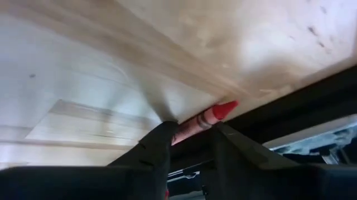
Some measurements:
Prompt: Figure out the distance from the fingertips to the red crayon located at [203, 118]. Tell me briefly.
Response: The red crayon located at [203, 118] is located 0.7 inches from the end effector's fingertips.

